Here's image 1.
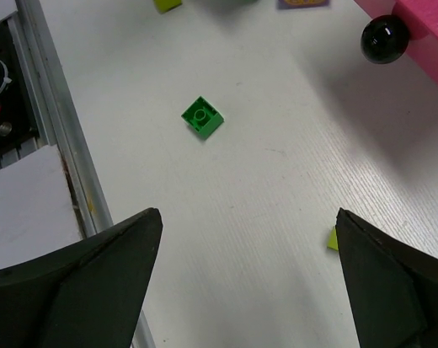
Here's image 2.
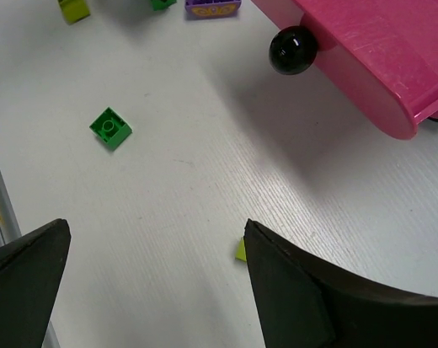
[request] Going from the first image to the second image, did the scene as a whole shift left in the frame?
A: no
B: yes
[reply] B
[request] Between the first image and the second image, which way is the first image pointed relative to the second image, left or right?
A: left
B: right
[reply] A
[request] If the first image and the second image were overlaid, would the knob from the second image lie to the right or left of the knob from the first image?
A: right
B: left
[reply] B
